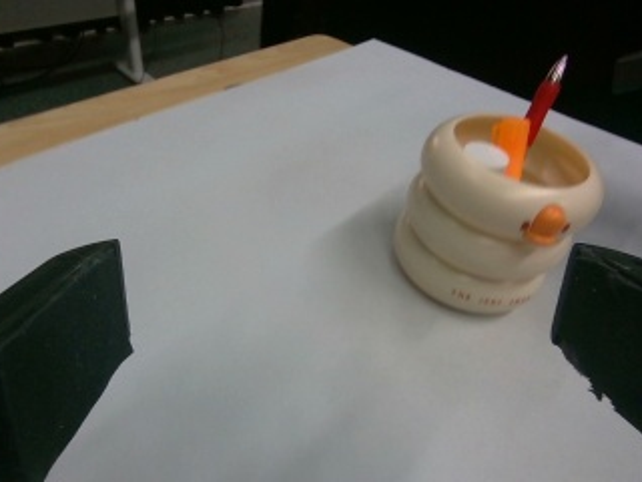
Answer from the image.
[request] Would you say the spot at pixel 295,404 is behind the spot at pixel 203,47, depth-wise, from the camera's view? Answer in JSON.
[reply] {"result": false}
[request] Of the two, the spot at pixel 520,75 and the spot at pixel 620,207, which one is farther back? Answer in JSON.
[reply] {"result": "spot at pixel 520,75"}
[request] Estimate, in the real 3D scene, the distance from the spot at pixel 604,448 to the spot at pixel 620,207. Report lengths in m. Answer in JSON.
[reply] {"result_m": 0.259}
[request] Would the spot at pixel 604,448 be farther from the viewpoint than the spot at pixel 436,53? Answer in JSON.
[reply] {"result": false}
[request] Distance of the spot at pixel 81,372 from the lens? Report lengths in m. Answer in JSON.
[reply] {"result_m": 0.071}
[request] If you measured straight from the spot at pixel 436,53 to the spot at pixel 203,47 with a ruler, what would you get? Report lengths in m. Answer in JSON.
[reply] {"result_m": 1.282}
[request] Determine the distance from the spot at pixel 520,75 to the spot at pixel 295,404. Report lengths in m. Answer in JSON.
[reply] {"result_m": 1.070}
